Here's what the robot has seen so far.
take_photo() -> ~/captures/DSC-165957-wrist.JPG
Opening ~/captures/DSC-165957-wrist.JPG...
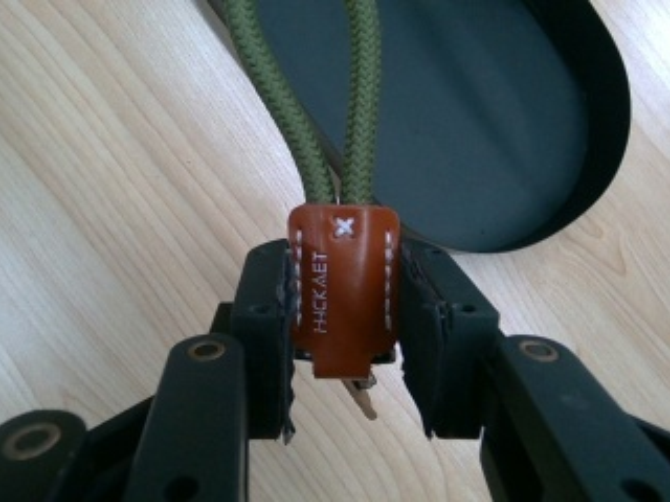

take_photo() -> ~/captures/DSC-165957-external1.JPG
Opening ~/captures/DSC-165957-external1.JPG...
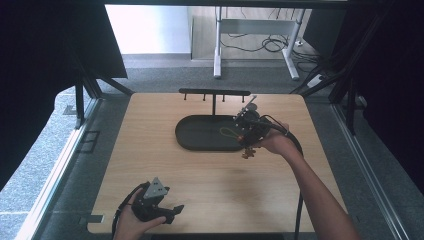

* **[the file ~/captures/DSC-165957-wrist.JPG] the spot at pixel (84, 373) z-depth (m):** 0.227
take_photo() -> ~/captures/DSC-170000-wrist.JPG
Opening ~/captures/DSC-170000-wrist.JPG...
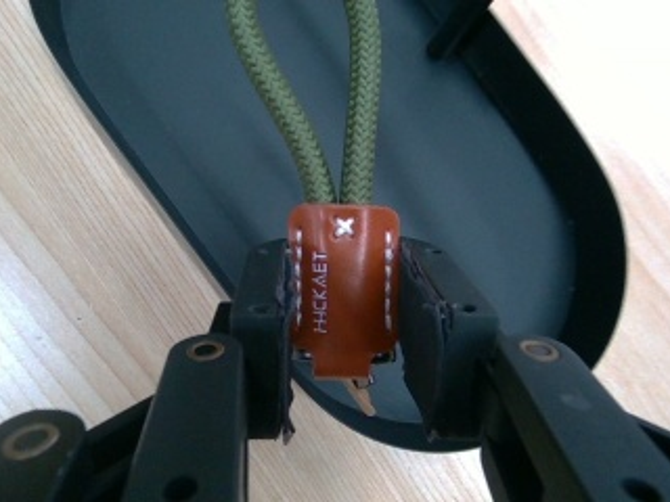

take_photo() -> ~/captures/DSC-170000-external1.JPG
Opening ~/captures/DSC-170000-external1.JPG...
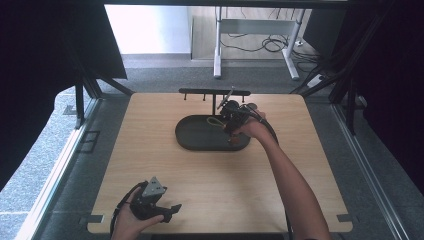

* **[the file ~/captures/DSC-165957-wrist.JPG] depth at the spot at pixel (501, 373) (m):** 0.071
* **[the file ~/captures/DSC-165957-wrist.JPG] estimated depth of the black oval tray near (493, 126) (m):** 0.263
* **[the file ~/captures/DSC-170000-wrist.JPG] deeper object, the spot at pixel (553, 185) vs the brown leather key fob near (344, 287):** spot at pixel (553, 185)
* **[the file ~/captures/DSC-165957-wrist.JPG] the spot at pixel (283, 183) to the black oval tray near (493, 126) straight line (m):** 0.123
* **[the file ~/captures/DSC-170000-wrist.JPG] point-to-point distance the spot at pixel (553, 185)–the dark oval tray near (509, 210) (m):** 0.024
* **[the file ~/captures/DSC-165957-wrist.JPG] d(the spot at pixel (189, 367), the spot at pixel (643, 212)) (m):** 0.292
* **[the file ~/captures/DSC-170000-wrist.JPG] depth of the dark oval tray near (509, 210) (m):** 0.218
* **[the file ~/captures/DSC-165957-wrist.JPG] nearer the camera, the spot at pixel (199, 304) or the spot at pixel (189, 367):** spot at pixel (189, 367)
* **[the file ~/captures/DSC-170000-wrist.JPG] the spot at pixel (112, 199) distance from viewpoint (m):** 0.194
